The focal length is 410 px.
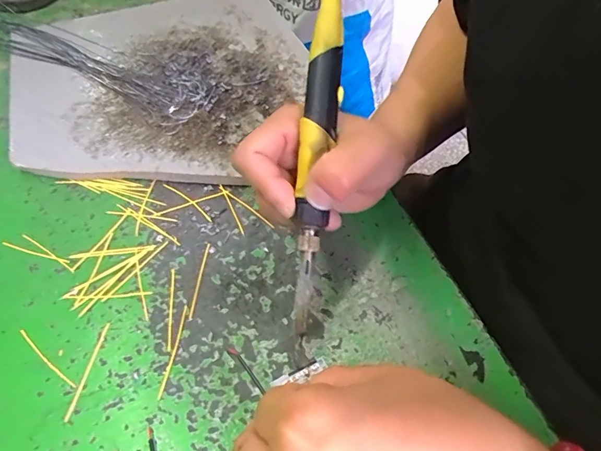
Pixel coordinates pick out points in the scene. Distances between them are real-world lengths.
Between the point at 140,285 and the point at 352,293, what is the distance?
131 mm

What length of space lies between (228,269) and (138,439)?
10.3cm

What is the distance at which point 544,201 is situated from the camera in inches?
9.04

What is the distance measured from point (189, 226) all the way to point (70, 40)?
266mm

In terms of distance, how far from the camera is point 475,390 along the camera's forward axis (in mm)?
216

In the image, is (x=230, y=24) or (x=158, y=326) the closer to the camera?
(x=158, y=326)

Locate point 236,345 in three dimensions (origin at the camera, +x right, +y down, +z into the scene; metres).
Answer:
(-0.036, 0.068, 0.232)

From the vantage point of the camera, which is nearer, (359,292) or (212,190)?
(359,292)

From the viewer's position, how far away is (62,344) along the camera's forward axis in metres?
0.23

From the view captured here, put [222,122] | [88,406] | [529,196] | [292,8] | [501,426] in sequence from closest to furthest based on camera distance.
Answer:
1. [501,426]
2. [88,406]
3. [529,196]
4. [222,122]
5. [292,8]

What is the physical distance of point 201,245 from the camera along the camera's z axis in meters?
0.27

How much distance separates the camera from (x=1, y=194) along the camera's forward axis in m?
0.31

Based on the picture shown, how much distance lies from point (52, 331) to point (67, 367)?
0.085 ft

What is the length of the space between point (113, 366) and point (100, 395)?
1.6cm

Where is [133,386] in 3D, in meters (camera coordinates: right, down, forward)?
(-0.089, 0.086, 0.219)

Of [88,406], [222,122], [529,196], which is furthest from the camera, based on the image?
[222,122]

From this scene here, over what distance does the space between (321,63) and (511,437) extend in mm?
184

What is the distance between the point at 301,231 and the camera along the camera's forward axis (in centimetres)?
21.5

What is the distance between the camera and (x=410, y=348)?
22.8 cm

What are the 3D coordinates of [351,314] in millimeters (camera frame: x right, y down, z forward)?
(30, 52, 241)

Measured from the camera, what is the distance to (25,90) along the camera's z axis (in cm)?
35.1

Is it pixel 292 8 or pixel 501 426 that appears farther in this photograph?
pixel 292 8

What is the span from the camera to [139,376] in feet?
0.73
